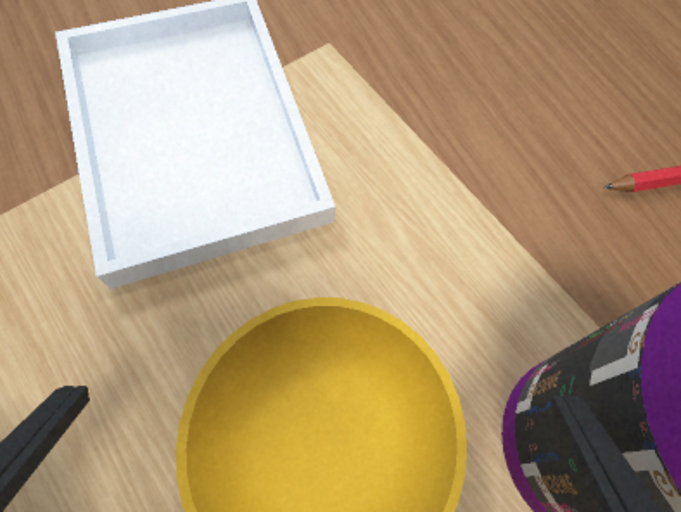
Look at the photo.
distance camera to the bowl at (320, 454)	18 cm
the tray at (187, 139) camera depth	23 cm
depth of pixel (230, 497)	17 cm
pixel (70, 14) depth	26 cm
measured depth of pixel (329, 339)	19 cm
